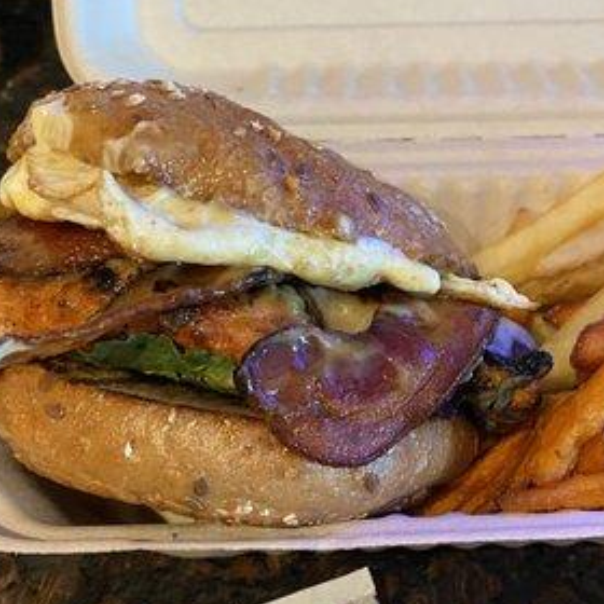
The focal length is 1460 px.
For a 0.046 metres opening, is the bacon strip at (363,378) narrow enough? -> Yes.
